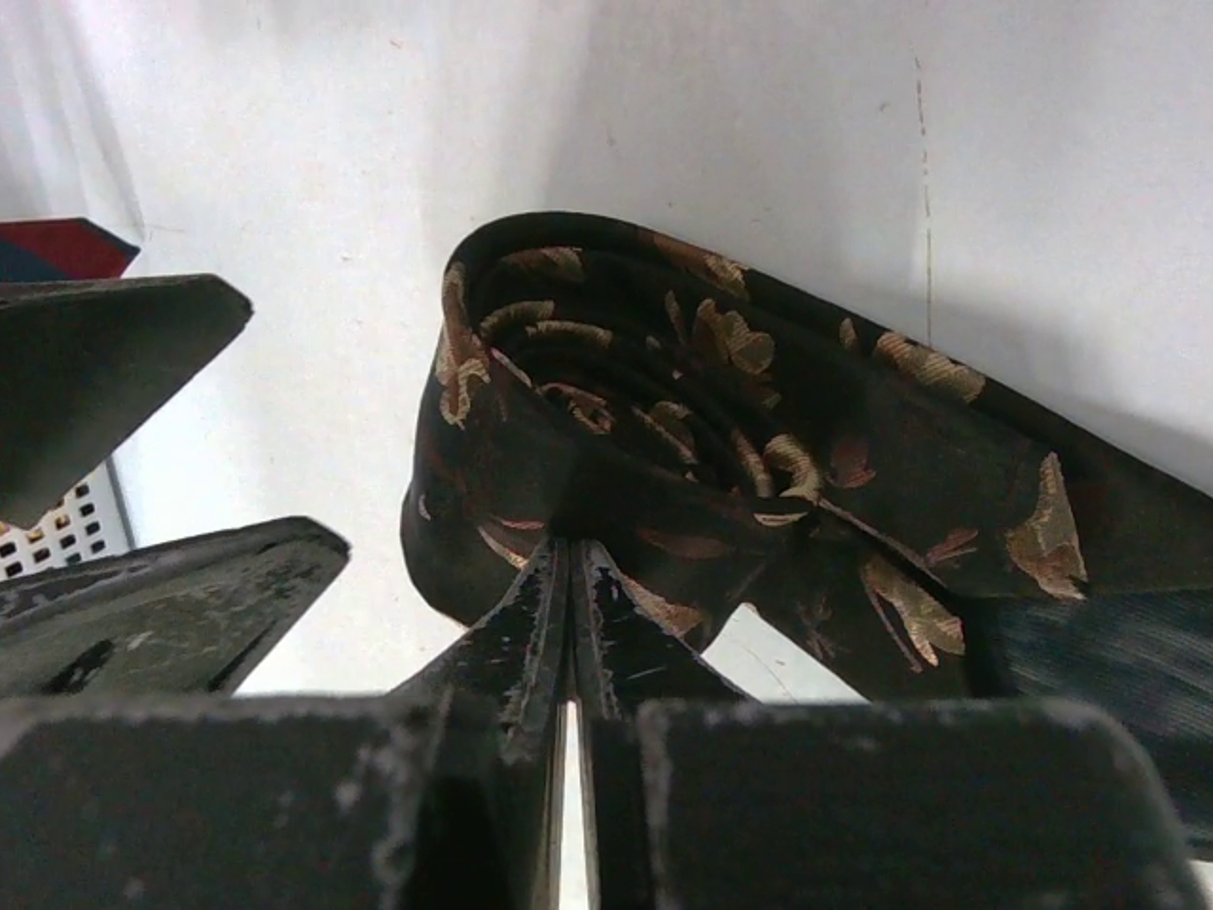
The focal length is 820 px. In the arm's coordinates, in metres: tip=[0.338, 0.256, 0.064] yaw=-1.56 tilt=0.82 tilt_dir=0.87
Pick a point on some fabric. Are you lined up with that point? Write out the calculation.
Fabric: at (673, 412)
Spot straight below the gripper: (723, 459)
Offset right in the picture ≈ -0.003 m
Offset up in the picture ≈ 0.016 m
Picture right, in the arm's axes = (cos(yaw), sin(yaw)) = (cos(-1.56), sin(-1.56)) = (0.011, -1.000)
Picture up, in the arm's axes = (-sin(yaw), cos(yaw)) = (1.000, 0.011)
Move = offset right × picture right + offset up × picture up = -0.003 × (0.011, -1.000) + 0.016 × (1.000, 0.011) = (0.016, 0.003) m
New position = tip + move = (0.338, 0.256) + (0.016, 0.003) = (0.354, 0.259) m
Length of the move = √(0.016² + 0.003²) = 0.016 m
Lined up (within 0.02 m)? 0.016 < 0.02, so yes
